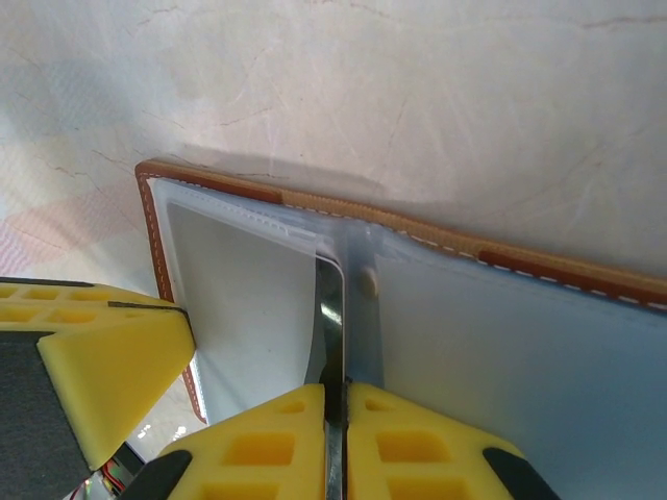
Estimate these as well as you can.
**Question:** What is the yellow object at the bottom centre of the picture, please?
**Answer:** It is a pair of yellow gripper fingers with dark tips and hollow slots.

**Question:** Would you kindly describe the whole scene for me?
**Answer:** A holder with brown stitched edging and clear plastic pockets lies on a pale, cracked-looking surface. Yellow gripper fingers are holding something thin and shiny near the middle of it. Another yellow and black piece is on the left, with a few coloured wires below it.

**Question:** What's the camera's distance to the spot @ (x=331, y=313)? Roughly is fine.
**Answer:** Approximately 9 centimetres

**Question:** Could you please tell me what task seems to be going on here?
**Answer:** The gripper seems to be sliding a thin card or sheet into or out of a clear plastic sleeve.

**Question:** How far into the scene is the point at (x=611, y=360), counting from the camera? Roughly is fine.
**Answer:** Approximately 6 centimetres

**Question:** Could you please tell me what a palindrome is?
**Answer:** A palindrome is a word or phrase that reads the same forwards and backwards, such as "level".

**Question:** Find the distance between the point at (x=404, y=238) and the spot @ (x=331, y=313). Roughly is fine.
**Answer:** Approximately 2 centimetres

